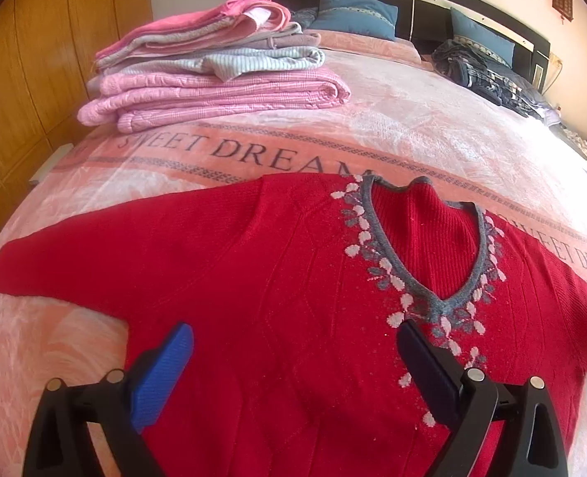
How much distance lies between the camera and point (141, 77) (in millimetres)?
296

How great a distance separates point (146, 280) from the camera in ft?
0.601

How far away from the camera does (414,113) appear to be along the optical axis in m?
0.424

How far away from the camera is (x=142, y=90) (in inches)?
12.24

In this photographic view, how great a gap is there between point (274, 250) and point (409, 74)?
860 millimetres

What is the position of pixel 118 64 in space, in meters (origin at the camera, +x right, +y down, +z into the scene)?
(-0.337, -0.341, 0.313)

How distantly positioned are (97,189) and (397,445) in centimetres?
42.1

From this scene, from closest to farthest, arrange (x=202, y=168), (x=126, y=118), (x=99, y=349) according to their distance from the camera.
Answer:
(x=99, y=349) < (x=202, y=168) < (x=126, y=118)

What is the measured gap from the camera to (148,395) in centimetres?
6.4

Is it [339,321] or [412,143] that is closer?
[339,321]

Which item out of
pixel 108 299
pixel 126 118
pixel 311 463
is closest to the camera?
pixel 311 463

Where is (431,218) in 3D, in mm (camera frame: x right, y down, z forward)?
(132, -21, 217)

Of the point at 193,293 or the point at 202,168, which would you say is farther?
the point at 202,168

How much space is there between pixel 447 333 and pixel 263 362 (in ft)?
0.442

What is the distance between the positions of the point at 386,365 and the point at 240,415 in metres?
0.098

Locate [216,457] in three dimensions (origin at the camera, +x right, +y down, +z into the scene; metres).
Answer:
(-0.046, 0.129, 0.103)

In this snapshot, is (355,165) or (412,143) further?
(412,143)

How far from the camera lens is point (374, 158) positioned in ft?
0.994

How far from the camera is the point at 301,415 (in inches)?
4.88

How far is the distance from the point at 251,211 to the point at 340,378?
0.163 m

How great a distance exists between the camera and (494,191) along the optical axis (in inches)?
11.07

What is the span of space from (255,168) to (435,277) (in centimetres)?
22.1

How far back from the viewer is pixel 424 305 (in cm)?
16.9
